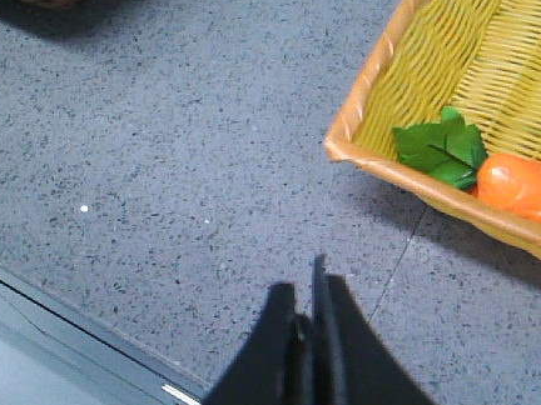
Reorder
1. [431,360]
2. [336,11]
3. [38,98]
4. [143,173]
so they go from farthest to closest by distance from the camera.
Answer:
[336,11] > [38,98] > [143,173] > [431,360]

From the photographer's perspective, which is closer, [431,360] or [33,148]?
[431,360]

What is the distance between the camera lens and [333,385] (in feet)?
0.27

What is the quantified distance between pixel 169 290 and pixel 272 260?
0.191ft

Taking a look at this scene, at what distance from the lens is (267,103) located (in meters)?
0.41

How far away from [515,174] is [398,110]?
7.2 centimetres

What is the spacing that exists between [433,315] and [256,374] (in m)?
0.26

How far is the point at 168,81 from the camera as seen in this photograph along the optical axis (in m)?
0.42

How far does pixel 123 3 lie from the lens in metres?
0.46

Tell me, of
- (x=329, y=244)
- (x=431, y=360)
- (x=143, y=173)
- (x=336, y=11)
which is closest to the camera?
(x=431, y=360)

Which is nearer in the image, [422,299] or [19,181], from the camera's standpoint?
[422,299]

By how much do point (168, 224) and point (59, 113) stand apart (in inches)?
4.54

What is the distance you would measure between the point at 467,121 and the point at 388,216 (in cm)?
8.3

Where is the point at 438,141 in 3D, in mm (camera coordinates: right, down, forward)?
(87, -31, 315)

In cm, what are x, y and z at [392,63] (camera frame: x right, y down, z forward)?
(6.9, -7.9, 34.0)

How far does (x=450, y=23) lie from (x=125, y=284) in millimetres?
256

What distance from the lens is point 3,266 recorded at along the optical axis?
14.03 inches

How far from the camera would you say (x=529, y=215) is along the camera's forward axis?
1.020ft

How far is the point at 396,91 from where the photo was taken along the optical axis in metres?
0.34

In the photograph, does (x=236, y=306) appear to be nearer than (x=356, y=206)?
Yes

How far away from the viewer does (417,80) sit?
35.8 cm

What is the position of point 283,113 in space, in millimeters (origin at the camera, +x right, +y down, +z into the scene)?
(9, -59, 401)

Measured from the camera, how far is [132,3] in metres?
0.46
